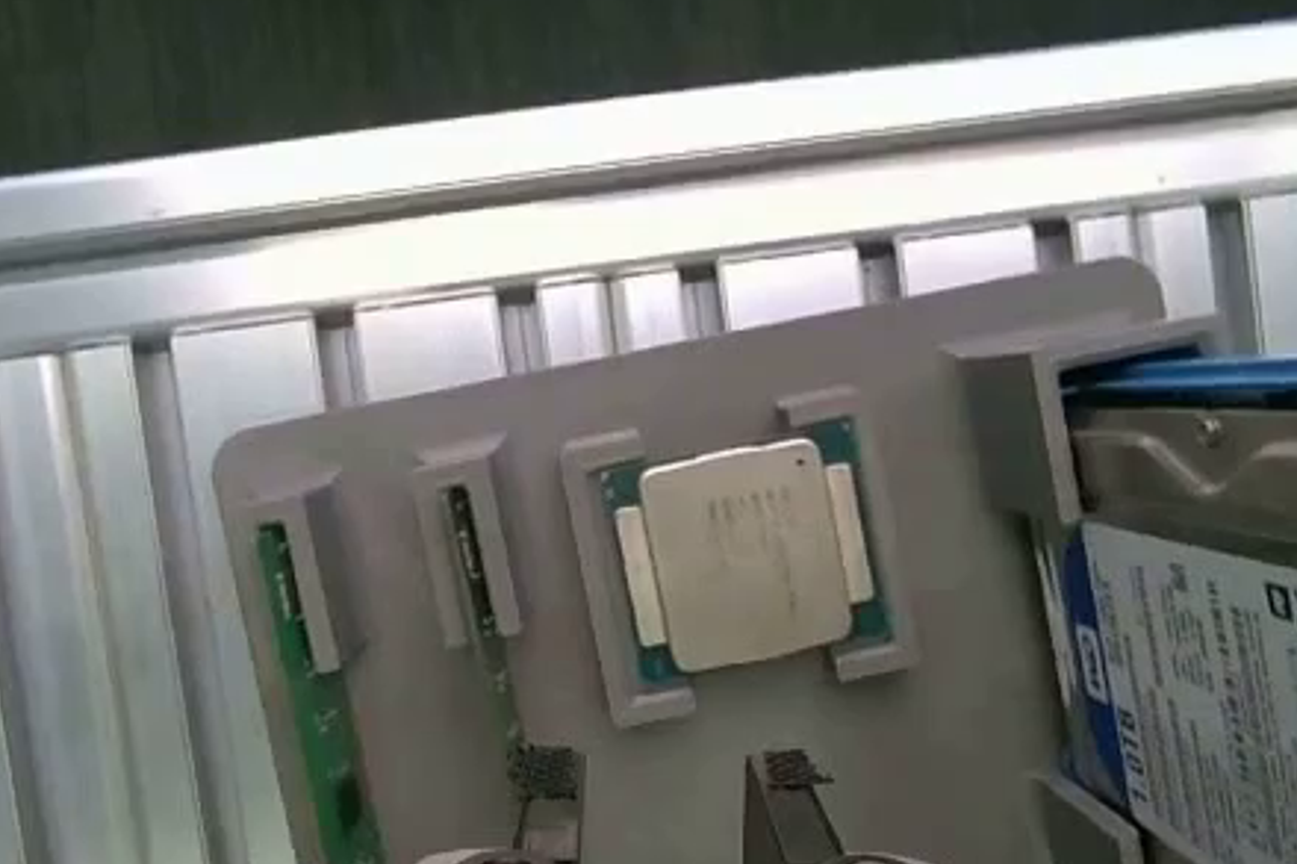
For this image, determine the depth of the processor chip. In inches, please. Just the number.
Answer: 9.3
how wide the processor chip is (inches)? Just the number.
Answer: 1.5
